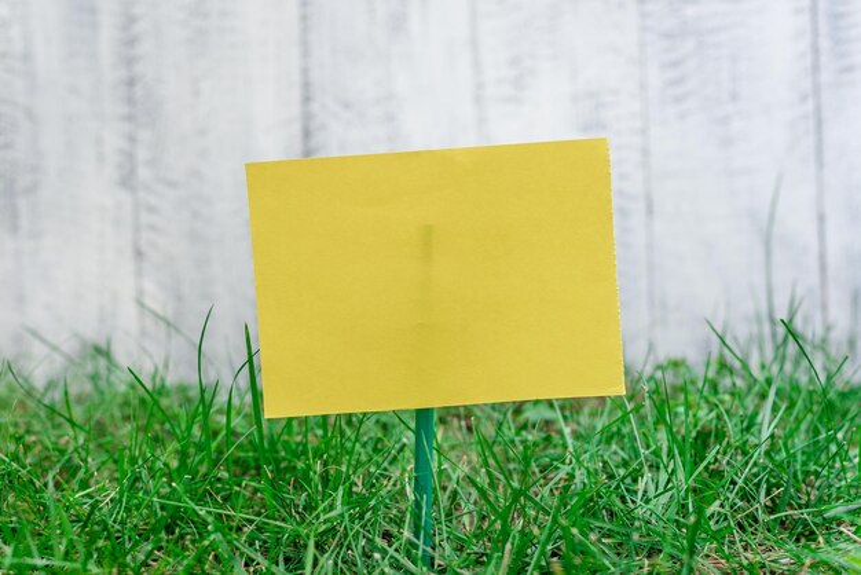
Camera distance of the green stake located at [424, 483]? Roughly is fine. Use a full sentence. The distance between the lens and the green stake located at [424, 483] is 15 inches.
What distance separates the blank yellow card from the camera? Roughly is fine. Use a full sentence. In camera coordinates, the blank yellow card has a depth of 14 inches.
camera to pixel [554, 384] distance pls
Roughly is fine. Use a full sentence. Pixel [554, 384] appears at a camera distance of 15 inches.
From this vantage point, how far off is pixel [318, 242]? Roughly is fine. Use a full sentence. In camera coordinates, pixel [318, 242] has a depth of 14 inches.
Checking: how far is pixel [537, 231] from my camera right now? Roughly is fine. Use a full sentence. Along the camera's viewing axis, pixel [537, 231] is 15 inches out.
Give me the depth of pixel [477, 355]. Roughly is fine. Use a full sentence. The depth at pixel [477, 355] is 15 inches.
